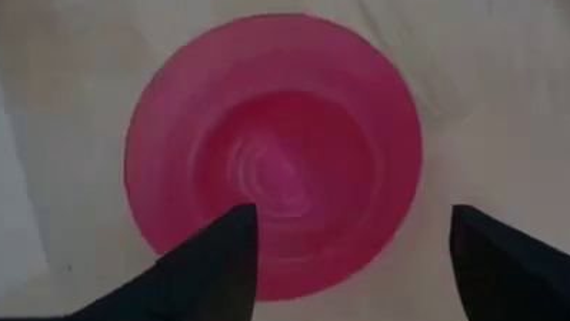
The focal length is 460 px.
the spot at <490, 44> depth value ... 230 mm
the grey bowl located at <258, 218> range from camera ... no grey bowl in this image
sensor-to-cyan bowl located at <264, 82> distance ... no cyan bowl in view
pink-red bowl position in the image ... <272, 154>
